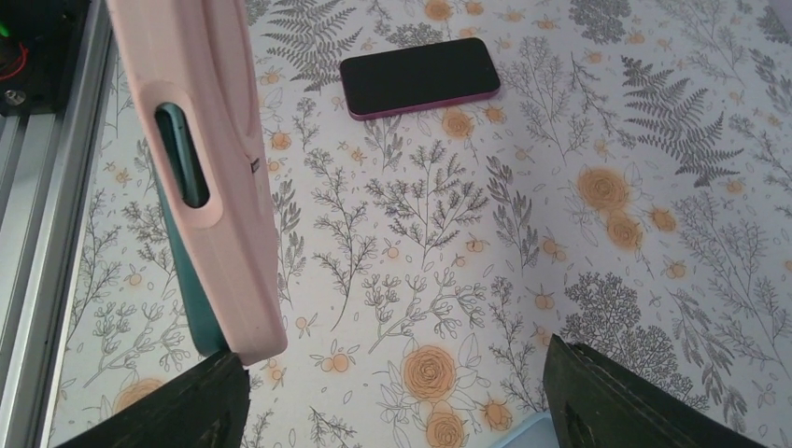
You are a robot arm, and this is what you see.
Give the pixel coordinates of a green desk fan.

The camera can't see the green desk fan from here.

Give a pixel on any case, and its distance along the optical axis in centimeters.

(201,168), 7.8 centimeters

